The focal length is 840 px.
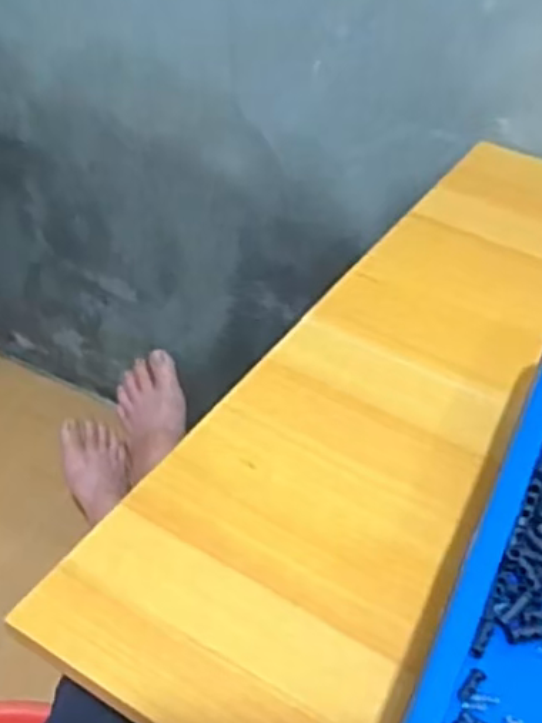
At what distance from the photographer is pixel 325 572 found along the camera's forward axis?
43.3cm

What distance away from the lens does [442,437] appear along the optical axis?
50.9 cm

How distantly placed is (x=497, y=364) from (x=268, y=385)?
0.147m

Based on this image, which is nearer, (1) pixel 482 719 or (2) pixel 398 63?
(1) pixel 482 719

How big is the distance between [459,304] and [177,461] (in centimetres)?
24.4

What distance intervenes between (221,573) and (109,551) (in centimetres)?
6.1

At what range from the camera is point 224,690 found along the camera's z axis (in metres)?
0.379

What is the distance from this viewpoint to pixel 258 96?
0.859 meters

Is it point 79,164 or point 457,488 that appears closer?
point 457,488

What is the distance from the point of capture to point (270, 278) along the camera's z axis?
38.51 inches

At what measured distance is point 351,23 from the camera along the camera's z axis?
2.593 feet

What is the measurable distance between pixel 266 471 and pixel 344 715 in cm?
15.6

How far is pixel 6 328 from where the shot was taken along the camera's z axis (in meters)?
1.275

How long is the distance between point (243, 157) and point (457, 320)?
0.378 m

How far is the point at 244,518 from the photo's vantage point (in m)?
0.453

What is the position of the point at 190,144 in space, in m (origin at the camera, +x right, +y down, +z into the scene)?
(-0.088, -0.213, 0.927)

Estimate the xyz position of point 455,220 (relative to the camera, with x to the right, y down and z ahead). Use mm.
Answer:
(136, -99, 710)

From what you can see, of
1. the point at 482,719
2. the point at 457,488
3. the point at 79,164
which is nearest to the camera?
the point at 482,719

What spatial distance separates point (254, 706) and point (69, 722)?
0.179 metres

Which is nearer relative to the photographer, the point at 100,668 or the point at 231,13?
the point at 100,668

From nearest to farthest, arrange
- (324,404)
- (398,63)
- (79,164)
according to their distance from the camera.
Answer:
(324,404) → (398,63) → (79,164)

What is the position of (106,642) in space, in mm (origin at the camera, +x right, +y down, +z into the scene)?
(-80, 138, 388)

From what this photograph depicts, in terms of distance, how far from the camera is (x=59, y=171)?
3.405 feet
